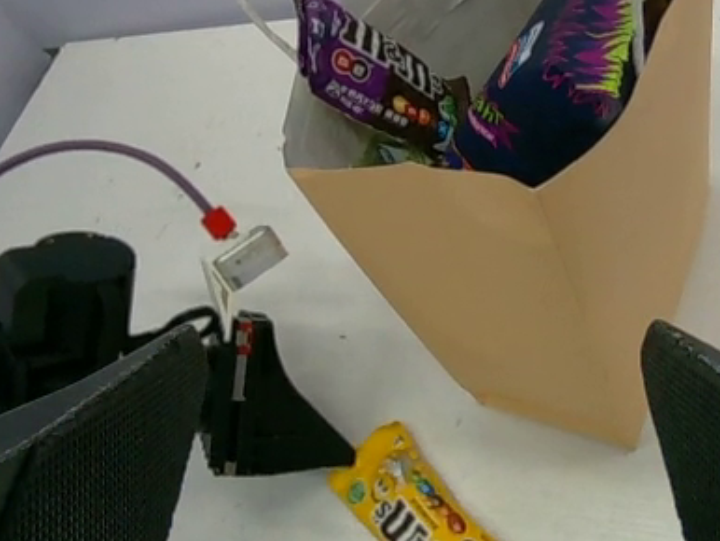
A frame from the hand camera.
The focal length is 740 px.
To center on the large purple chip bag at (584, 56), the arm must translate right.
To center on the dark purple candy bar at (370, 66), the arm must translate left.
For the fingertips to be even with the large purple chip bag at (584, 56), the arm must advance 12.4 cm.
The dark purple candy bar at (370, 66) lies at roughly 34.6 cm from the camera.
